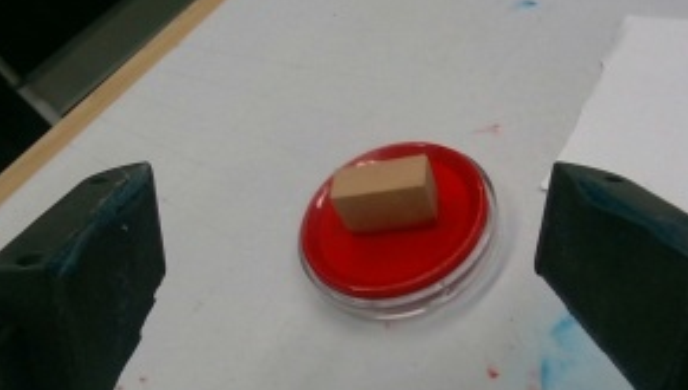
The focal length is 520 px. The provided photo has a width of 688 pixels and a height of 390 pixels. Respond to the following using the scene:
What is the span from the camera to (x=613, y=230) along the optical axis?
86mm

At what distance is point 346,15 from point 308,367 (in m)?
0.248

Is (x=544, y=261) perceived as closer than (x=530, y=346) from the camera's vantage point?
Yes

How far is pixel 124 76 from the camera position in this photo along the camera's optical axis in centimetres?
48.2

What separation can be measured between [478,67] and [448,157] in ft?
0.253

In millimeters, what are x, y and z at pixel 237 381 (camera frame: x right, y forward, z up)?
(-42, 194, -73)

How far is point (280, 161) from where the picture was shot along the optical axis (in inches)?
10.84

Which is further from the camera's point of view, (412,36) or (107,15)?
(107,15)

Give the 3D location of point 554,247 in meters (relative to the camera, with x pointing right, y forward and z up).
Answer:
(0.041, 0.101, -0.010)

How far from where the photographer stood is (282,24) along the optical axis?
0.381 metres

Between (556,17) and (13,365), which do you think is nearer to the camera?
(13,365)

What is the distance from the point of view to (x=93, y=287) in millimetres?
75

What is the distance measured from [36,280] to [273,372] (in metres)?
0.138

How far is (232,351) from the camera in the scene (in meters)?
0.205

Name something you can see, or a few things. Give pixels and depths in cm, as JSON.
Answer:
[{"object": "round red ink pad dish", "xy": [462, 237], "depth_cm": 18.4}, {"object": "small tan block", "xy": [386, 192], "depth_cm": 18.1}]

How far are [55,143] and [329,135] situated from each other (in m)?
0.290

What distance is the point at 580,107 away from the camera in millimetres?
224

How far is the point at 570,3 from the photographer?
10.70 inches
